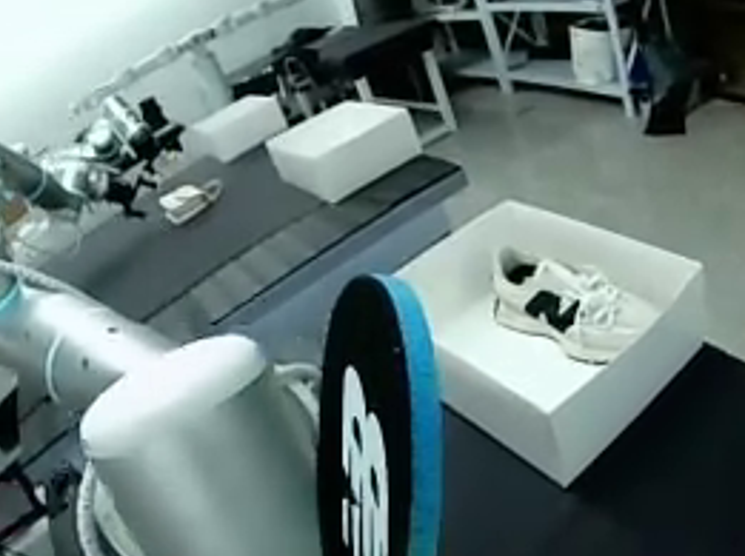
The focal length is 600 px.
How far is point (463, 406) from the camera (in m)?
0.811
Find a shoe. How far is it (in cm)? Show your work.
Pixel: (546, 297)
Edges: (551, 335), (582, 268)
Span in pixels = √((582 − 551)² + (335 − 268)²) = 74 px
Actual span ≈ 10.8 cm
Distance = focal length × actual span / span in pixels = 600 × 10.8 / 74 = 87.6 cm
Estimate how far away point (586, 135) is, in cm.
317.5
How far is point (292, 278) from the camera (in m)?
1.337
